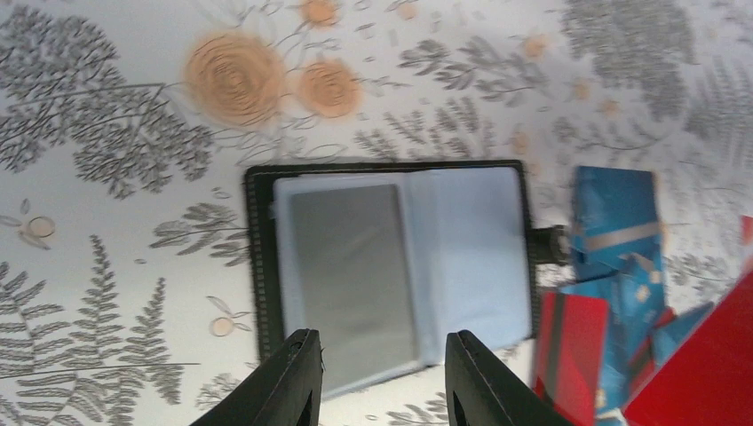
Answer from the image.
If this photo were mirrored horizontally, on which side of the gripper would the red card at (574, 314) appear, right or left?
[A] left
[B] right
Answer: [A] left
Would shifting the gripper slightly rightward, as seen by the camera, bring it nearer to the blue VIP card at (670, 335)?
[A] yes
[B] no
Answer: [A] yes
